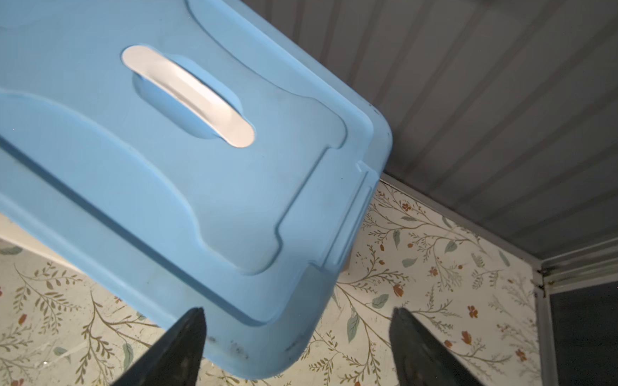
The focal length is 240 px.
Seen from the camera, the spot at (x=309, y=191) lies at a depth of 179 millimetres.
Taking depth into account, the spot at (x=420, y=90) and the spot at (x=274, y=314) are 360 millimetres apart.
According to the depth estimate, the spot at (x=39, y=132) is 133 millimetres from the camera.
